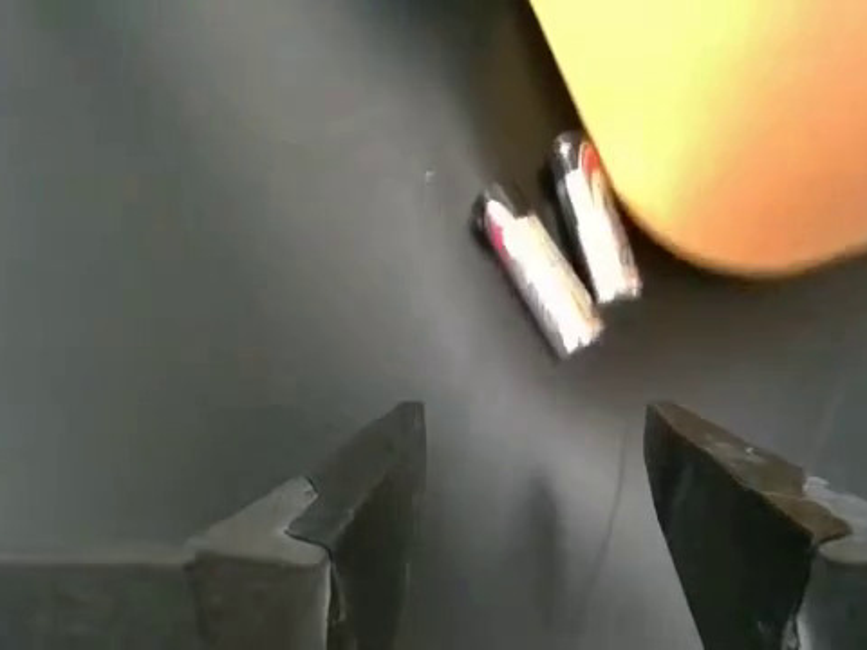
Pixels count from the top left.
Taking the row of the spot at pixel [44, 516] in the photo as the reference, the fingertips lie above it.
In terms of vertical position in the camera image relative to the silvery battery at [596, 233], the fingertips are further down.
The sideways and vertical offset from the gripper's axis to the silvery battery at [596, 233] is 2.5 cm right and 2.2 cm up.
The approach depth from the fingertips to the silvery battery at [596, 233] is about 6.8 cm.
